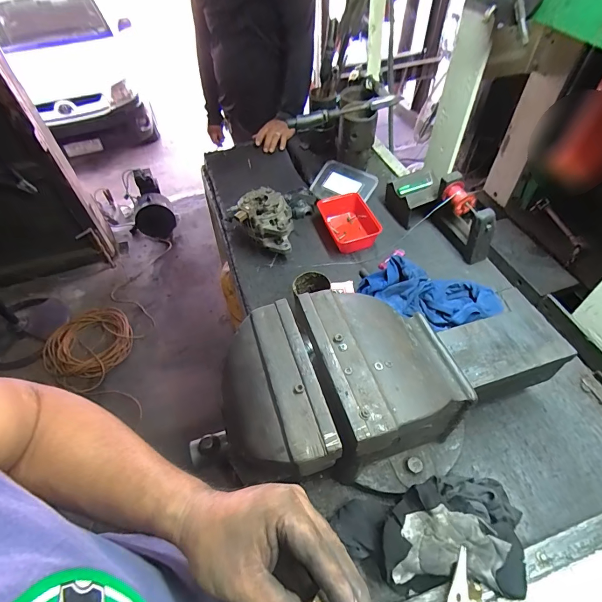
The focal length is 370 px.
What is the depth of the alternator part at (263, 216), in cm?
88.0
